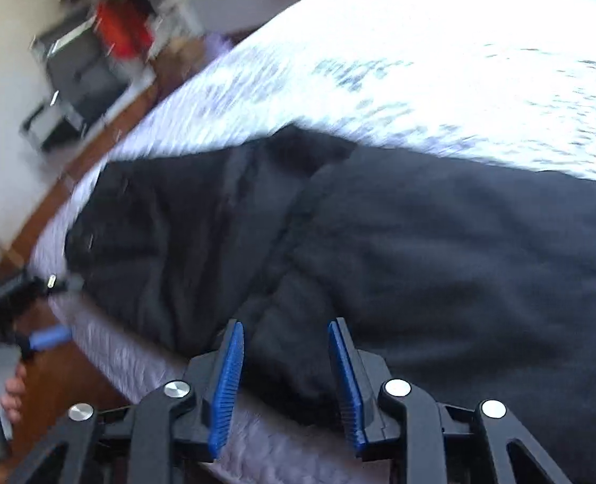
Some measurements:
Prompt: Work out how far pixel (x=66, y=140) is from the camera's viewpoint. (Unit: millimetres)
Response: 1401 mm

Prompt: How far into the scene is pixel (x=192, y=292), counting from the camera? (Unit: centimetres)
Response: 27.5 cm

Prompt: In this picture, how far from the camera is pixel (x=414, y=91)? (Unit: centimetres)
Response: 42.6 cm

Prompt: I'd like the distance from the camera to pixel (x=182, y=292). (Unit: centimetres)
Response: 28.1 cm

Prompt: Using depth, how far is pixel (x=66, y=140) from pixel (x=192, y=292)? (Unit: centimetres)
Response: 174.6 cm

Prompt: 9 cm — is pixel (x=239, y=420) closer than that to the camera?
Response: No

